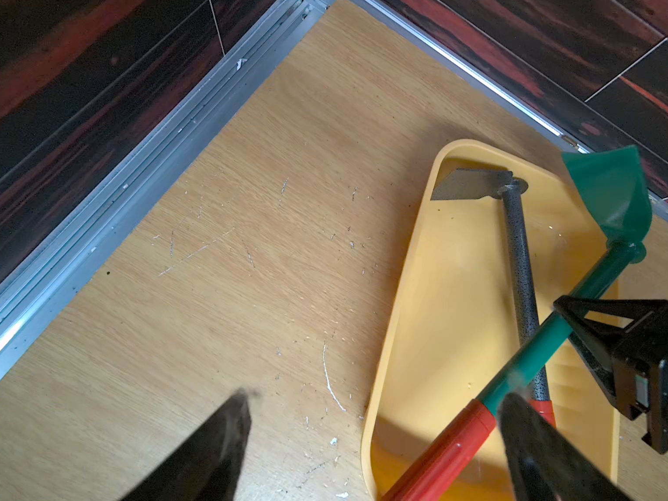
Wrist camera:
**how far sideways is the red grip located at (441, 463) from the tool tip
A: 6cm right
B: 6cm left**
A

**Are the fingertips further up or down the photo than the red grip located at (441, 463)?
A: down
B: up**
B

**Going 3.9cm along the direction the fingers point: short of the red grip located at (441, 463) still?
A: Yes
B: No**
A

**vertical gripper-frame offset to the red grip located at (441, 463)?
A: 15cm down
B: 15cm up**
A

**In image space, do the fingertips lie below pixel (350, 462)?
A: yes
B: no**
B

